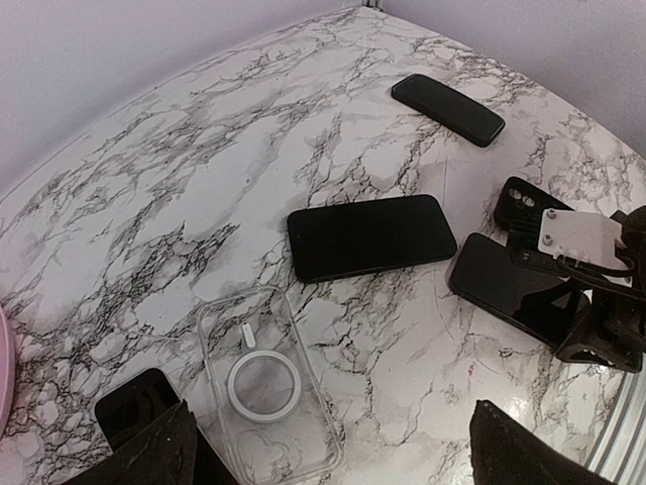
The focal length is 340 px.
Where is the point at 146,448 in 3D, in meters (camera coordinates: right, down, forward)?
(-0.045, 0.049, 0.066)

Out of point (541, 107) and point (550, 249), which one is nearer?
point (550, 249)

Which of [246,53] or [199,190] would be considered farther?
[246,53]

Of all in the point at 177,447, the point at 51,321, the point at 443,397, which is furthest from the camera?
the point at 51,321

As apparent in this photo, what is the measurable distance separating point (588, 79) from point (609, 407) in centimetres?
56.3

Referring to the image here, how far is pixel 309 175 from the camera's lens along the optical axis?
0.344m

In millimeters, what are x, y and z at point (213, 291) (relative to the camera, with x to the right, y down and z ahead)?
(-98, 35, 276)

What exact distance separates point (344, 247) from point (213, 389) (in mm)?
158

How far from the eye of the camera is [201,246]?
0.981 feet

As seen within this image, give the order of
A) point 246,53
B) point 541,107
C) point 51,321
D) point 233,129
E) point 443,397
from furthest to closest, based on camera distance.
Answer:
point 246,53
point 541,107
point 233,129
point 51,321
point 443,397

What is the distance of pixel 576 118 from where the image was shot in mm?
436

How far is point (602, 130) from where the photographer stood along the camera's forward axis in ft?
1.397

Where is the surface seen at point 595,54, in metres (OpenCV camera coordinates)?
(0.477, -0.350, 0.412)

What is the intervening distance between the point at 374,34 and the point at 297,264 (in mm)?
492

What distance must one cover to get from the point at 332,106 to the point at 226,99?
14.7 centimetres

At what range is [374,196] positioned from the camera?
1.084 feet

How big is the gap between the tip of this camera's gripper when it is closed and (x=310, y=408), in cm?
15.0

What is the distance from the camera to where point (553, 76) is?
1.661 ft

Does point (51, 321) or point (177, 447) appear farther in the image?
point (51, 321)

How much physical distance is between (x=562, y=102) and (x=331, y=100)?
1.339ft

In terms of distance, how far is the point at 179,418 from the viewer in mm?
84

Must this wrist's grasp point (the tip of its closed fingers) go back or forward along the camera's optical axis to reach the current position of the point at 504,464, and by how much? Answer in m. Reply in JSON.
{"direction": "back", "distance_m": 0.023}

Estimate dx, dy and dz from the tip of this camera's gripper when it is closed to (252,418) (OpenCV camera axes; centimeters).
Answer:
(-5.6, 6.9, 12.8)

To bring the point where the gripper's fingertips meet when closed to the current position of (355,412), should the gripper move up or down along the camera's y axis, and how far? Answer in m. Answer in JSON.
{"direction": "down", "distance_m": 0.065}

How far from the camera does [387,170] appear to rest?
0.350 m

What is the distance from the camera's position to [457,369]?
244 mm

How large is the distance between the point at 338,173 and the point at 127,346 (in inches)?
10.29
